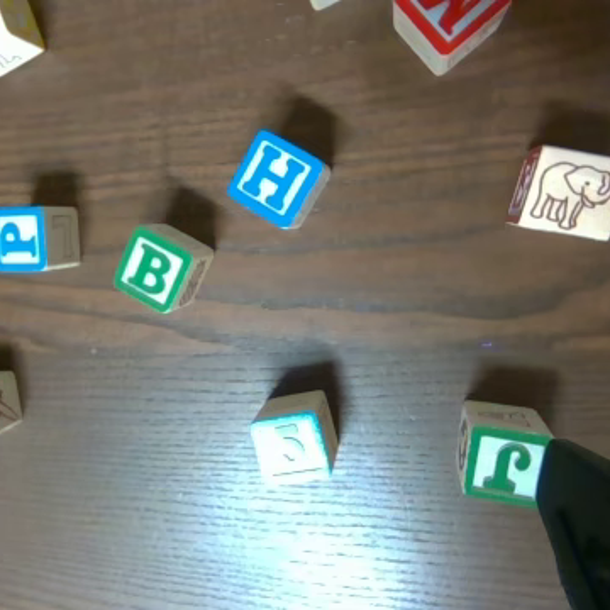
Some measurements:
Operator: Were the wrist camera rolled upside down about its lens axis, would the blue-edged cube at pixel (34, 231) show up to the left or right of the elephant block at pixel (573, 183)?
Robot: right
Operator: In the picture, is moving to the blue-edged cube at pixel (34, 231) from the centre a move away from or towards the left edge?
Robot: towards
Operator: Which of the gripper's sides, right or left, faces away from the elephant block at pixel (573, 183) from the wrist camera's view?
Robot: left
